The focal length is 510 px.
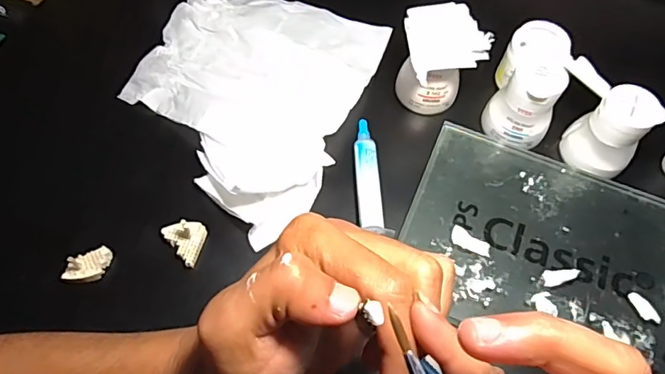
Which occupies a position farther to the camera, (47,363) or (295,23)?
(295,23)

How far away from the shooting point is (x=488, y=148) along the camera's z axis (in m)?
0.40

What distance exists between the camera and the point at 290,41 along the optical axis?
422mm

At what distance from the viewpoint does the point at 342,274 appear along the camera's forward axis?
191 millimetres

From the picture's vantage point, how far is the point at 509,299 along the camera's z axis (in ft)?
1.10

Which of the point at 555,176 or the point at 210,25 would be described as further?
the point at 210,25

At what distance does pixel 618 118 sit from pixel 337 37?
0.23 m

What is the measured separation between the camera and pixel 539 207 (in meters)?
0.37

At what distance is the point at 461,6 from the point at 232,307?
29.6 centimetres

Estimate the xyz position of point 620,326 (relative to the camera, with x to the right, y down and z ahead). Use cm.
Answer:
(18.6, 9.0, 32.6)

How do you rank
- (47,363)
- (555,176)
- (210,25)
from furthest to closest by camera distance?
(210,25)
(555,176)
(47,363)

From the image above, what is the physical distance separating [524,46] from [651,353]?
0.753 feet

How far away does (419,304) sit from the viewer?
185 millimetres

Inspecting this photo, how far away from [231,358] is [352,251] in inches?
2.31

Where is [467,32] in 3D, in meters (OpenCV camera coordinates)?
(0.097, -0.111, 0.363)

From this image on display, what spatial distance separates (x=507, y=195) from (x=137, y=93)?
0.982 ft

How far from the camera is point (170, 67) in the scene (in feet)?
1.35

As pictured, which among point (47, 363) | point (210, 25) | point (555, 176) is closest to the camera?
point (47, 363)

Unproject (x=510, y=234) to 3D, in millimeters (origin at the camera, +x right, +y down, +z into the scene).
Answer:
(126, 34, 359)

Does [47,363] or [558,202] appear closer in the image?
[47,363]

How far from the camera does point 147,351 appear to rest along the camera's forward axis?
229mm

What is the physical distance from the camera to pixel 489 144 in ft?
1.31
